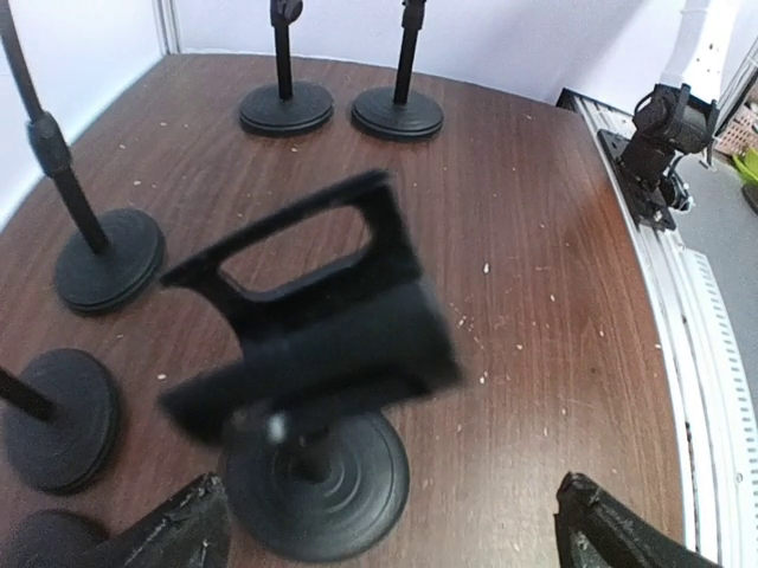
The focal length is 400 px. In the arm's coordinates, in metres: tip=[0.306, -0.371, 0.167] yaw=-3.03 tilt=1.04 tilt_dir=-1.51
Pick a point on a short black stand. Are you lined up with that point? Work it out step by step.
Short black stand: at (62, 420)
Spot straight below the gripper: (374, 525)
Offset right in the image ≈ -0.216 m
Offset up in the image ≈ 0.034 m
Image right, in the arm's axes = (cos(yaw), sin(yaw)) = (cos(-3.03), sin(-3.03)) = (-0.994, -0.111)
Image up, in the arm's axes = (-sin(yaw), cos(yaw)) = (0.111, -0.994)
Move = offset right · image right + offset up · image up = -0.216 · (-0.994, -0.111) + 0.034 · (0.111, -0.994) = (0.218, -0.010) m
New position = tip + move = (0.306, -0.371) + (0.218, -0.010) = (0.524, -0.381) m
Distance to move = √(0.218² + (-0.010)²) = 0.218 m
Lined up (within 0.02 m)? 0.218 ≥ 0.02, so no
